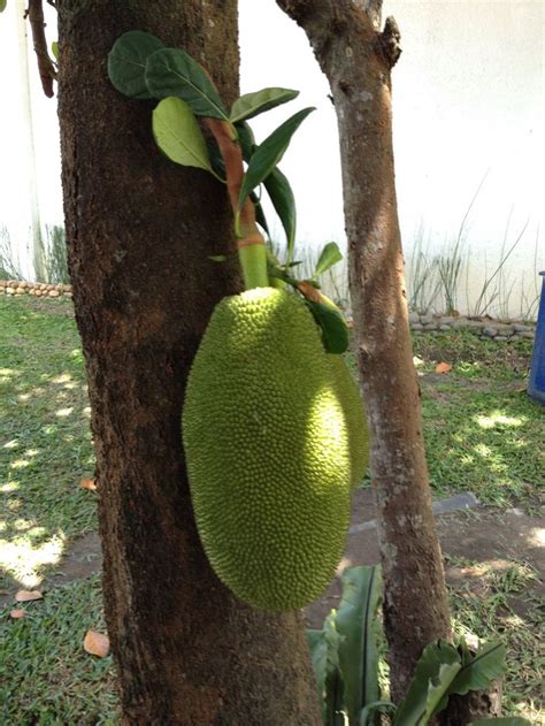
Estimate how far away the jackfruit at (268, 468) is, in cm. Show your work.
Opposite edges: (252, 289), (282, 610)
Real span ~ 24.3 cm
Span in the image = sqrt((282 - 252)**2 + (610 - 289)**2) = 322 px
Focal length ~ 740 px
Distance from the camera = focal length * real span / span in the image = 740 * 24.3 / 322 = 55.8 cm
